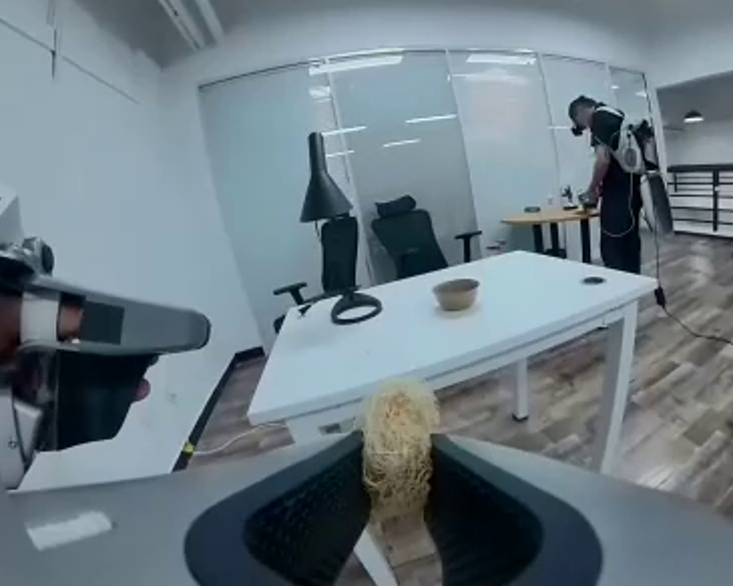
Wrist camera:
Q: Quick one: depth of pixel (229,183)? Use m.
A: Approx. 2.34 meters.
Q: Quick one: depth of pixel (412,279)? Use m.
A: Approx. 1.02 meters.
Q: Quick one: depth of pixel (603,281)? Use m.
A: Approx. 0.60 meters.
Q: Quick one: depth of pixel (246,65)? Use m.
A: Approx. 2.10 meters.
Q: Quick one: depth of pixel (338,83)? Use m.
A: Approx. 2.24 meters.
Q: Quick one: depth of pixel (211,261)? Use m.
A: Approx. 2.41 meters.
